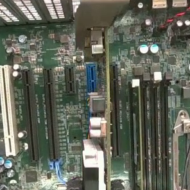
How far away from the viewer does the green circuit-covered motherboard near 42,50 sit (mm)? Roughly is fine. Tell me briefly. Looks like 244 mm.
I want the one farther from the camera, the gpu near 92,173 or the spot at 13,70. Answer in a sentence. The more distant is the spot at 13,70.
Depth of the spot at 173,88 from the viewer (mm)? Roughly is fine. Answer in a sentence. The camera is 251 mm from the spot at 173,88.
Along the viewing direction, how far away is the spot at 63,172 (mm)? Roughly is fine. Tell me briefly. Roughly 251 mm.
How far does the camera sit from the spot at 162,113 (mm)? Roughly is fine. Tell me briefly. Close to 249 mm.
